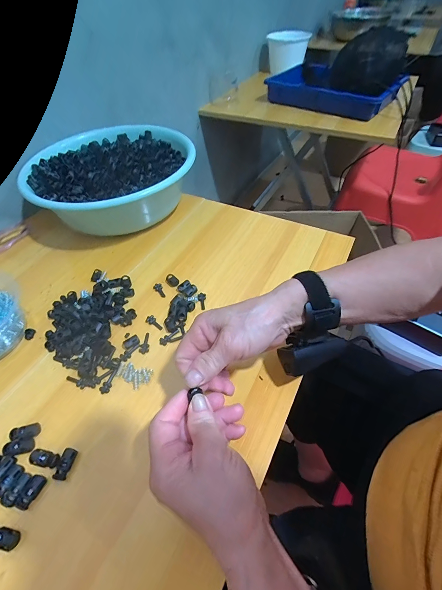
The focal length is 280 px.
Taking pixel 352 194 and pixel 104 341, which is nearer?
pixel 104 341

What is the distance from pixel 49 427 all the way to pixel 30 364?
0.10 metres

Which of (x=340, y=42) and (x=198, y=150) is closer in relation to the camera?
(x=198, y=150)

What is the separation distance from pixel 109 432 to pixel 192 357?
12.9 cm

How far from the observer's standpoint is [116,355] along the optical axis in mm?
351

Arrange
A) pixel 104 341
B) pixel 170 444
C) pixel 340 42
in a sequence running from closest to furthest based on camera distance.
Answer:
pixel 170 444
pixel 104 341
pixel 340 42

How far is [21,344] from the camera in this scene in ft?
1.23

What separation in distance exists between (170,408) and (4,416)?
8.68 inches

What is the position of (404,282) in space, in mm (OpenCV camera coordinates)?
(172, -12, 262)

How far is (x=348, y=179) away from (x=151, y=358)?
1121 millimetres

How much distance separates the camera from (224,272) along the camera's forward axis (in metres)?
0.45

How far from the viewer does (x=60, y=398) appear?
32.3 centimetres

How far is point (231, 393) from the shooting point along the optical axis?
276 mm

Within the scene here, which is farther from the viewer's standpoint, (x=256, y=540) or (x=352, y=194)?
(x=352, y=194)

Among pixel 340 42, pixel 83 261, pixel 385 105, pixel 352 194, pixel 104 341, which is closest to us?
pixel 104 341

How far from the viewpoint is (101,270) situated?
449 millimetres

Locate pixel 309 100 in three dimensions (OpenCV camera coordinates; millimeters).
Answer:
(264, -583, 836)

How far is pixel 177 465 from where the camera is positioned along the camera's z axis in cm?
20.5

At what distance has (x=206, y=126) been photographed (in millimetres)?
1426

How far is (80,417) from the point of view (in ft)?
1.01

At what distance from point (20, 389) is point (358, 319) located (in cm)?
39.4

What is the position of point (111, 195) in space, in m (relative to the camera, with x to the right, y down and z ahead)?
(-0.196, -0.178, 0.499)

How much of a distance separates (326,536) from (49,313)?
471 millimetres
